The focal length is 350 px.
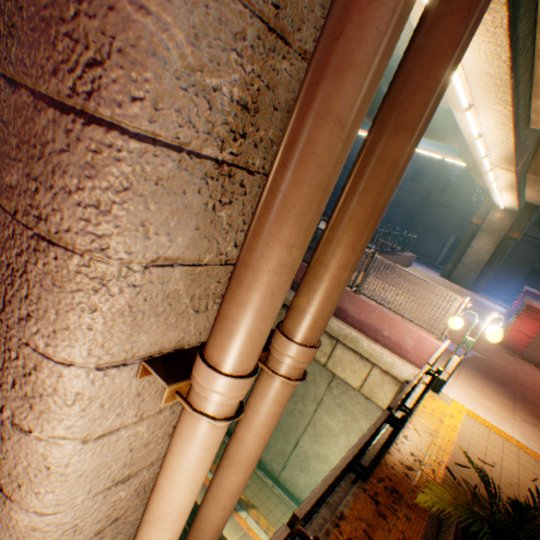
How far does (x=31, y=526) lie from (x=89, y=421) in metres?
0.65

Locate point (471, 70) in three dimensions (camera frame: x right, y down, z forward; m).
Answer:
(3.70, -3.65, 7.00)

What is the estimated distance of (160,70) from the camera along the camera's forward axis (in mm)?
928

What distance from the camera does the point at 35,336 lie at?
1.15 metres

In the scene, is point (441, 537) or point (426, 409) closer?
point (441, 537)

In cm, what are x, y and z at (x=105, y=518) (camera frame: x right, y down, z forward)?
(-86, 130, 169)

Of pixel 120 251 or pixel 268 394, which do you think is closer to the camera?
pixel 120 251

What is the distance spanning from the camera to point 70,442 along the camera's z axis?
1.28 metres

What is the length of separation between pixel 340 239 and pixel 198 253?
1.98 ft

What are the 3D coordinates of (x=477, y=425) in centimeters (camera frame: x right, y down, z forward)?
(449, 342, 765)

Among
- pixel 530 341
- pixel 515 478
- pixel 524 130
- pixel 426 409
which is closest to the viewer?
pixel 515 478

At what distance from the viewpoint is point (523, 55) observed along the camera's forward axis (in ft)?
21.5

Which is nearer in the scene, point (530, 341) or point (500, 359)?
point (500, 359)

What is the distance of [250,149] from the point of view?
128 cm

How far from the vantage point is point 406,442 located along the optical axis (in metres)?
6.05

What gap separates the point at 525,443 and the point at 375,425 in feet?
19.7

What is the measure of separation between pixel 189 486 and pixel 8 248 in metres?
1.15

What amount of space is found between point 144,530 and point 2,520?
25.1 inches

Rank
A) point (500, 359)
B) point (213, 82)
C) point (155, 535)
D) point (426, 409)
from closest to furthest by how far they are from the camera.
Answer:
point (213, 82) < point (155, 535) < point (426, 409) < point (500, 359)

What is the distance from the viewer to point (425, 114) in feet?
4.53

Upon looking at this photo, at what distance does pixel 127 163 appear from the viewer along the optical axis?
981 millimetres

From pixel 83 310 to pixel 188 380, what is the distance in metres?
0.48

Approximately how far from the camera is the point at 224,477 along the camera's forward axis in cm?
192
